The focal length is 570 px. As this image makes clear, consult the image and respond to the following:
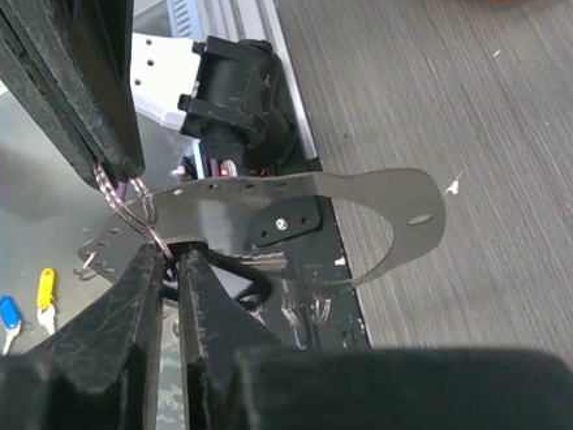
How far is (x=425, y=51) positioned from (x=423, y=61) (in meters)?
0.010

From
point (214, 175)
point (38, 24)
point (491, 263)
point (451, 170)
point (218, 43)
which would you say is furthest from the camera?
point (214, 175)

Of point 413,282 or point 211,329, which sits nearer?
point 211,329

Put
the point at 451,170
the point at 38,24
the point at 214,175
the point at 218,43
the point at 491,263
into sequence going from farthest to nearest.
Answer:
1. the point at 214,175
2. the point at 451,170
3. the point at 491,263
4. the point at 218,43
5. the point at 38,24

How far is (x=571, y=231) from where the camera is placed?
452 mm

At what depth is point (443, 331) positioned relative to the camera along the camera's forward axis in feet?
1.520

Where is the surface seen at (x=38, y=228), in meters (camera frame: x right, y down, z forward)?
(-0.307, 0.018, 0.659)

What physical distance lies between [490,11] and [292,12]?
0.191 m

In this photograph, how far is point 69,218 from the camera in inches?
25.33

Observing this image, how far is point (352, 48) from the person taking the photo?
1.840 feet

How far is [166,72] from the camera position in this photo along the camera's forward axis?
42.7cm

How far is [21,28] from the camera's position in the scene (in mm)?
112

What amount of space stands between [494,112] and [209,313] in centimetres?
44.8

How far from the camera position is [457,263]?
1.553 ft

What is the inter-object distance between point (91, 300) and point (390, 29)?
41.4 cm

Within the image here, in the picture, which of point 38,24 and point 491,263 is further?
point 491,263

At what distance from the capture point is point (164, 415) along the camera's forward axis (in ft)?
1.726

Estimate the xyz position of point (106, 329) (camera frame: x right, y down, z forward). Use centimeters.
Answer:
(-2.9, 1.8, 8.7)

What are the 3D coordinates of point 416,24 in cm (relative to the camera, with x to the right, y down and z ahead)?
(11.6, -17.6, 54.2)

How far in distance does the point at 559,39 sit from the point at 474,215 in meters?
0.158

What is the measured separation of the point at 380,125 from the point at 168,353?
292mm

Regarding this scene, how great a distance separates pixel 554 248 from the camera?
452 millimetres

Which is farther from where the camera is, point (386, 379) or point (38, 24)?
point (38, 24)
